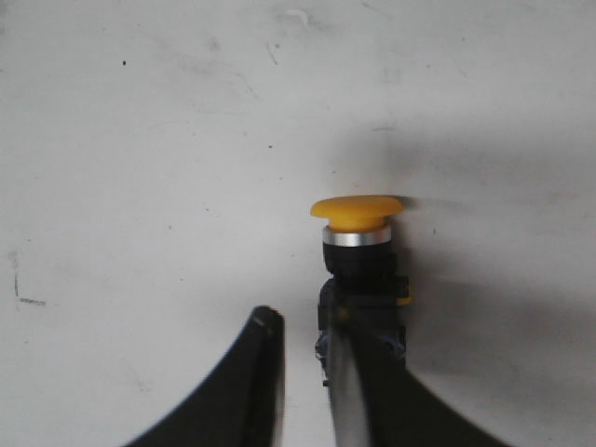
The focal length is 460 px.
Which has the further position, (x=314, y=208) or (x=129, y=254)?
(x=129, y=254)

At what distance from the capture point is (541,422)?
197mm

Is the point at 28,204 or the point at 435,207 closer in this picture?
the point at 435,207

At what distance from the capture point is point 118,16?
22.7 cm

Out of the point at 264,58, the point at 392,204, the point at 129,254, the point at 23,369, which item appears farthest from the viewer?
the point at 23,369

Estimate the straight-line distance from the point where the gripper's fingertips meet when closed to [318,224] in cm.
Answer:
10.0

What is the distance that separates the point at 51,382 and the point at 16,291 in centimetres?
5.3

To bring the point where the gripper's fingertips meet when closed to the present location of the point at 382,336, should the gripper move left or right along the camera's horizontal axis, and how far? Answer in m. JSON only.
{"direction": "right", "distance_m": 0.032}

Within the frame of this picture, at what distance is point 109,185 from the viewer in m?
0.23

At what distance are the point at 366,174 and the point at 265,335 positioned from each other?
0.12m

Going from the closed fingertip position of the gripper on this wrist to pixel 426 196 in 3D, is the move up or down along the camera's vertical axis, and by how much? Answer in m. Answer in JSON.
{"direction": "up", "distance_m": 0.039}

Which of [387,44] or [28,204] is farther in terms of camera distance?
[28,204]

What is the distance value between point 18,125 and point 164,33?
0.10 meters

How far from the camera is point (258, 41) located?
21.2 cm

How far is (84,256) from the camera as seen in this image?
24.2 centimetres

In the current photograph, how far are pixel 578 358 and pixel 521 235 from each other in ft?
0.18

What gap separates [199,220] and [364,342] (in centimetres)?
14.9

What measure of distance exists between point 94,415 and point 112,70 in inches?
7.13

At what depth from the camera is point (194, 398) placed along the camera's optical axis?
0.07 metres

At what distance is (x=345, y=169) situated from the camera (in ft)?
0.68

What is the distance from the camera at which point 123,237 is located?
23.6cm

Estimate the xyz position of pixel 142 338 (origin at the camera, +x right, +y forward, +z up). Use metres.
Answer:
(-0.079, 0.238, -0.065)

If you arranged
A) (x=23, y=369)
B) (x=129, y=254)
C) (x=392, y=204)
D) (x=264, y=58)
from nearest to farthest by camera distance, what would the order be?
(x=392, y=204) → (x=264, y=58) → (x=129, y=254) → (x=23, y=369)

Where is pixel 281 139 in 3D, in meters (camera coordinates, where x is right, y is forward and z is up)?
(-0.006, 0.213, 0.034)

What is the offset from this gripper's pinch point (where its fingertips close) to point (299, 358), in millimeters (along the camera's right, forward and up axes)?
(-1, 103, -37)

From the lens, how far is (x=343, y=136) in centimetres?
20.7

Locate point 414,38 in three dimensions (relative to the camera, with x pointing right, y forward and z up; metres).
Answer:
(0.051, 0.196, 0.074)
